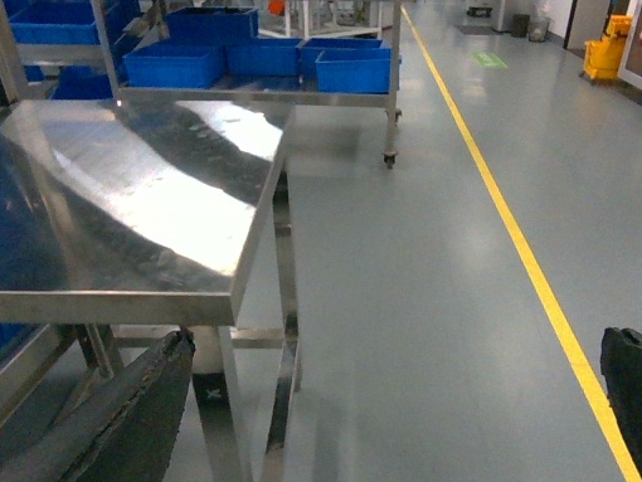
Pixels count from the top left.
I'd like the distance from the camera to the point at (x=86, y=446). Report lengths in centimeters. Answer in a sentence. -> Relative to the camera, the point at (x=86, y=446) sits at a depth of 7.0 centimeters.
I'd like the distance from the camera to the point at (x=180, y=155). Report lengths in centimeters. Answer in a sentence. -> Relative to the camera, the point at (x=180, y=155) sits at a depth of 77.3 centimeters.
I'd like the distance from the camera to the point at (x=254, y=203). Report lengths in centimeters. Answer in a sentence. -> Relative to the camera, the point at (x=254, y=203) sits at a depth of 62.5 centimeters.
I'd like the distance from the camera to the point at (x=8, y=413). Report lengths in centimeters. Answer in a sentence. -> Relative to the camera, the point at (x=8, y=413) sits at a depth of 108.9 centimeters.
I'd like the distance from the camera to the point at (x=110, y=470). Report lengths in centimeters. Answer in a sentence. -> Relative to the camera, the point at (x=110, y=470) sits at a depth of 7.2 centimeters.
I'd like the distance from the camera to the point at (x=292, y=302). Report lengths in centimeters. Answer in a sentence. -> Relative to the camera, the point at (x=292, y=302) sits at a depth of 122.6 centimeters.
